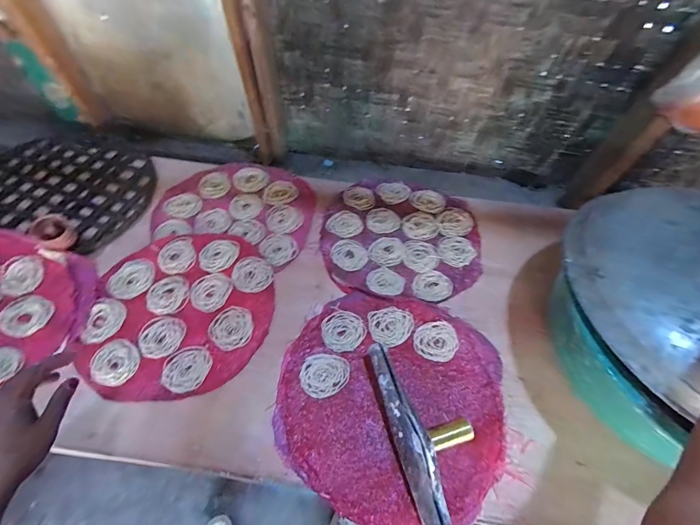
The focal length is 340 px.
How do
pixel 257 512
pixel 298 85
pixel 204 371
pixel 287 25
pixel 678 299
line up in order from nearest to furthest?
pixel 678 299 < pixel 204 371 < pixel 287 25 < pixel 298 85 < pixel 257 512

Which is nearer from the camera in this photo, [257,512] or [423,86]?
[423,86]

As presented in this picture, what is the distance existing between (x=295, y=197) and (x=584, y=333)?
632mm

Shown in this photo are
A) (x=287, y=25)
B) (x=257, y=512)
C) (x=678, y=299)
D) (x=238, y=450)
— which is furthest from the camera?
(x=257, y=512)

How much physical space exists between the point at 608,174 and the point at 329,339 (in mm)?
793

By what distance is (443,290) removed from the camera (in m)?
0.711

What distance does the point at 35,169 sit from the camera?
862mm

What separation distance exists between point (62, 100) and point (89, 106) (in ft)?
0.300

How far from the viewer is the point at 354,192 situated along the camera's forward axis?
848mm

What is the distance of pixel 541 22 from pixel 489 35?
0.317 feet

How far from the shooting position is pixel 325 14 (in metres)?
0.730

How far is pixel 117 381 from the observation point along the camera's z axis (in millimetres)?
596

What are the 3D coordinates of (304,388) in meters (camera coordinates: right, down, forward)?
(-0.078, 0.217, 0.591)

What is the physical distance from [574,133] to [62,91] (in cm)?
133.8

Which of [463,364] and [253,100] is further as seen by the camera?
[253,100]

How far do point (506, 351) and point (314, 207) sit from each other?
0.513 metres

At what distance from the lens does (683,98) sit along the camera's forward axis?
616 millimetres

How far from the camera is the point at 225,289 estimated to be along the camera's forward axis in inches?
27.10

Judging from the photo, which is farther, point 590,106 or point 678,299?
point 590,106

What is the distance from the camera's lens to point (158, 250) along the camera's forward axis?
28.70 inches

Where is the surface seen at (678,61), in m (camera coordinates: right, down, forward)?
(0.648, -0.397, 0.677)

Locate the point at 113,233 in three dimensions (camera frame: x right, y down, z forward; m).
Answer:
(-0.530, -0.065, 0.771)

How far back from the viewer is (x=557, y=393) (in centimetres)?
60.8
